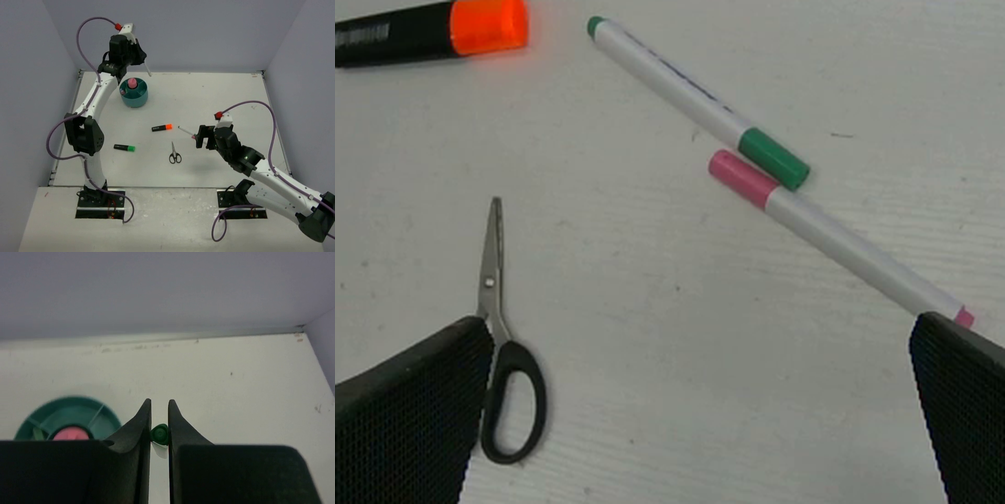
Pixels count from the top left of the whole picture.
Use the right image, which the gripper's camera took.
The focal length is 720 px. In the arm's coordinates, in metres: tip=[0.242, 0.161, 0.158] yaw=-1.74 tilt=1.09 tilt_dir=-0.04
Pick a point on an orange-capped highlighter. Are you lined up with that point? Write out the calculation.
Orange-capped highlighter: at (427, 30)
Going straight down, the gripper lands at: (794, 346)
Error right in the image ≈ -0.167 m
Error up in the image ≈ 0.147 m
Image right, in the arm's axes = (cos(yaw), sin(yaw)) = (cos(-1.74), sin(-1.74)) = (-0.168, -0.986)
Image up, in the arm's axes = (-sin(yaw), cos(yaw)) = (0.986, -0.168)
Move = error right × image right + error up × image up = -0.167 × (-0.168, -0.986) + 0.147 × (0.986, -0.168) = (0.173, 0.140) m
Target = tip + move = (0.242, 0.161) + (0.173, 0.140) = (0.415, 0.301) m
Distance to move = √(0.173² + 0.140²) = 0.223 m
Lined up (within 0.02 m)? 0.223 ≥ 0.02, so no
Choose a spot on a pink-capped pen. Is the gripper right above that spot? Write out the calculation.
Pink-capped pen: at (839, 241)
Going straight down, the gripper lands at: (794, 346)
Error right in the image ≈ 0.019 m
Error up in the image ≈ 0.041 m
Image right, in the arm's axes = (cos(yaw), sin(yaw)) = (cos(-1.74), sin(-1.74)) = (-0.168, -0.986)
Image up, in the arm's axes = (-sin(yaw), cos(yaw)) = (0.986, -0.168)
Move = error right × image right + error up × image up = 0.019 × (-0.168, -0.986) + 0.041 × (0.986, -0.168) = (0.037, -0.026) m
Target = tip + move = (0.242, 0.161) + (0.037, -0.026) = (0.279, 0.135) m
Distance to move = √(0.037² + (-0.026)²) = 0.045 m
Lined up (within 0.02 m)? 0.045 ≥ 0.02, so no
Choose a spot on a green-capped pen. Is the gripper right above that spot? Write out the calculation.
Green-capped pen: at (696, 103)
Going straight down, the gripper lands at: (794, 346)
Error right in the image ≈ -0.039 m
Error up in the image ≈ 0.104 m
Image right, in the arm's axes = (cos(yaw), sin(yaw)) = (cos(-1.74), sin(-1.74)) = (-0.168, -0.986)
Image up, in the arm's axes = (-sin(yaw), cos(yaw)) = (0.986, -0.168)
Move = error right × image right + error up × image up = -0.039 × (-0.168, -0.986) + 0.104 × (0.986, -0.168) = (0.109, 0.021) m
Target = tip + move = (0.242, 0.161) + (0.109, 0.021) = (0.351, 0.182) m
Distance to move = √(0.109² + 0.021²) = 0.111 m
Lined up (within 0.02 m)? 0.111 ≥ 0.02, so no
